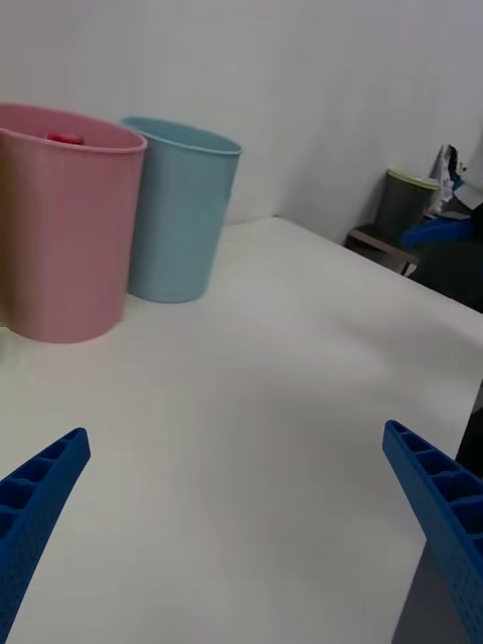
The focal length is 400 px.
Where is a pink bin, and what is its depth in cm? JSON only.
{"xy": [67, 228], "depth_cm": 38.7}
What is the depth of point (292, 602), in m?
0.277
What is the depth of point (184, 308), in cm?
58.8
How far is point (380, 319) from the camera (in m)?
0.701
